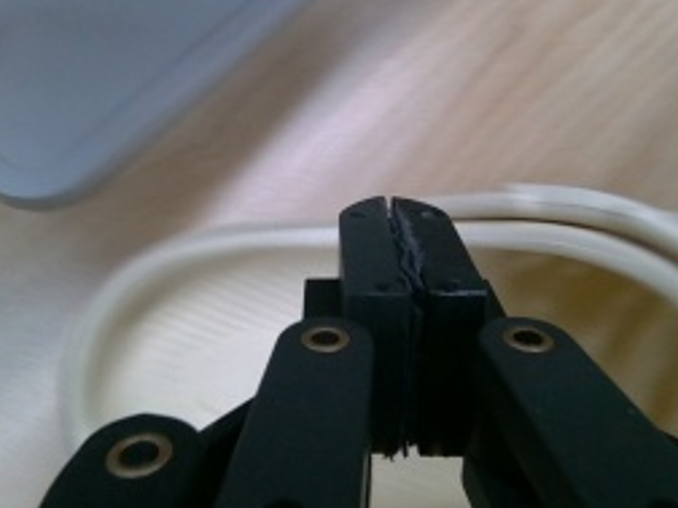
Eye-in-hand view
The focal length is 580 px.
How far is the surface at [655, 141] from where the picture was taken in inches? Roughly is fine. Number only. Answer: 10
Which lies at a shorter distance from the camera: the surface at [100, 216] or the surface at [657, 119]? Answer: surface at [100, 216]
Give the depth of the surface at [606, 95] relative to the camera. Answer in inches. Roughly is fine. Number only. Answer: 10
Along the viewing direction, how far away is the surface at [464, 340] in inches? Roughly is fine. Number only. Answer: 3
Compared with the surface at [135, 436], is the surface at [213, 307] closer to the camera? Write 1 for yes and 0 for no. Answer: 0
